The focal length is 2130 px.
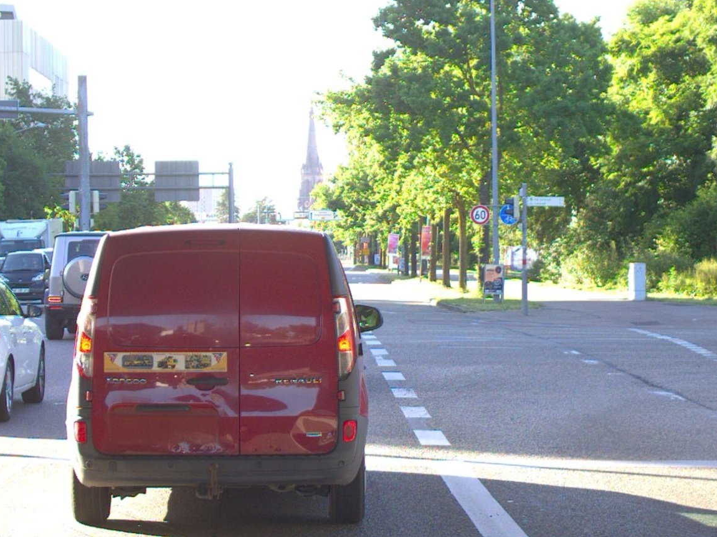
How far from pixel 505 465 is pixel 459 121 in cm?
5083

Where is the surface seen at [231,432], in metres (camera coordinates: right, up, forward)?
(-0.71, -0.90, 11.83)

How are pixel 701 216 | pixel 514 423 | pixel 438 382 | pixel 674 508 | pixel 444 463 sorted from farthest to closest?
pixel 701 216
pixel 438 382
pixel 514 423
pixel 444 463
pixel 674 508

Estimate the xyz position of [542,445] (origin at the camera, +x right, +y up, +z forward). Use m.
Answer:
(1.58, -1.51, 18.35)

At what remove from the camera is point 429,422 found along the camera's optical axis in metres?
20.6

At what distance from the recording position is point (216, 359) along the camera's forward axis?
11858mm

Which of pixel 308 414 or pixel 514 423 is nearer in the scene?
pixel 308 414

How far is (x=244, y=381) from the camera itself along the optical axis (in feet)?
38.8

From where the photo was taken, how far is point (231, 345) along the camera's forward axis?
11829 millimetres

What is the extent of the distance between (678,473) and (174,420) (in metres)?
5.36

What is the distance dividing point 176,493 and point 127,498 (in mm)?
468

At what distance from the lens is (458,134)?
7028 cm

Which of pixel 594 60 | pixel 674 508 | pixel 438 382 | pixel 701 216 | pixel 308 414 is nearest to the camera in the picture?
pixel 308 414

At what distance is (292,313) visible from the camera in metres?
11.9

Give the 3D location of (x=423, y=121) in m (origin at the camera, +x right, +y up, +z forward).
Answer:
(2.16, 4.92, 71.65)

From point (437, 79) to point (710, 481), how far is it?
172 feet

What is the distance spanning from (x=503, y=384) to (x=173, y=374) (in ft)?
47.8

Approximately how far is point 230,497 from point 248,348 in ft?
2.70

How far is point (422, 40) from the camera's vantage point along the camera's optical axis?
228 feet

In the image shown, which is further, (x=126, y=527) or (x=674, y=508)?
(x=674, y=508)

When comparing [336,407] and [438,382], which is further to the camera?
[438,382]

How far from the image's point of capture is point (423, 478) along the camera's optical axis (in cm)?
1546

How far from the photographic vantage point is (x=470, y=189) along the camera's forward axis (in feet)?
259
